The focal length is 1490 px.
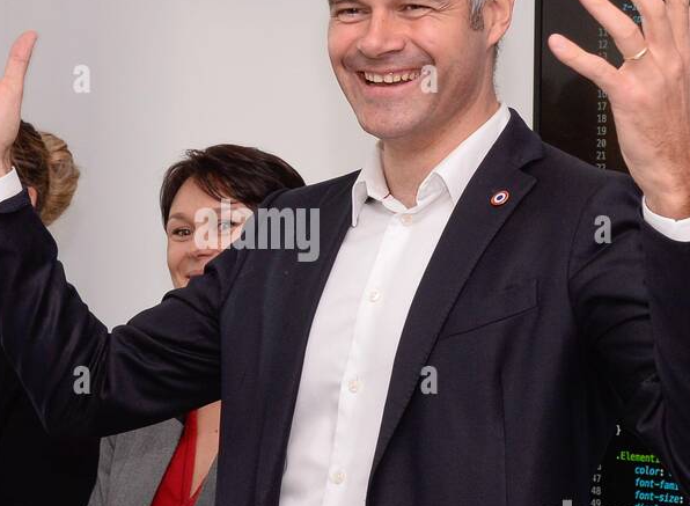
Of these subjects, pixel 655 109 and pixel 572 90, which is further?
pixel 572 90

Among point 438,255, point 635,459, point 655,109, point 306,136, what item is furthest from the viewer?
point 306,136

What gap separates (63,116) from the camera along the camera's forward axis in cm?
388

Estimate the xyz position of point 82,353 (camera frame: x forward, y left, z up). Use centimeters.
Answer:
(179, 32, -12)

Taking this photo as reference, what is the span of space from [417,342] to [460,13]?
37 cm

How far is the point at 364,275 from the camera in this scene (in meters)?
1.73

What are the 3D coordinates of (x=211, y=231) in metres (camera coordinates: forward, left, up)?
(2.49, 0.22, 0.04)

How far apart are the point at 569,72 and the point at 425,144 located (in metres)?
1.03

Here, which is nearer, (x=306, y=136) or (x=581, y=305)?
(x=581, y=305)

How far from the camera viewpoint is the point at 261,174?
2.51m

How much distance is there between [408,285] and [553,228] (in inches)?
6.9

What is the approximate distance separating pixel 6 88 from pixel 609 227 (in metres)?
0.73

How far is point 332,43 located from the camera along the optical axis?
5.57 feet

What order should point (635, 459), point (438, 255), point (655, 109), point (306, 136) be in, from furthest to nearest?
point (306, 136) > point (635, 459) > point (438, 255) > point (655, 109)

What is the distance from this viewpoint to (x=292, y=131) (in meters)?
3.49

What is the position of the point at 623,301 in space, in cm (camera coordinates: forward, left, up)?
(155, -28, -5)

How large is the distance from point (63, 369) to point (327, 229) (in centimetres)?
36

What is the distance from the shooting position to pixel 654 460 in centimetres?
260

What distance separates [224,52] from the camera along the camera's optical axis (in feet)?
11.9

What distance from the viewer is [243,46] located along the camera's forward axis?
3.58 metres

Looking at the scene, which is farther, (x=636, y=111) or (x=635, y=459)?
(x=635, y=459)

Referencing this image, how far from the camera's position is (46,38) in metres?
3.89

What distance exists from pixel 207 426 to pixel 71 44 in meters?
1.74
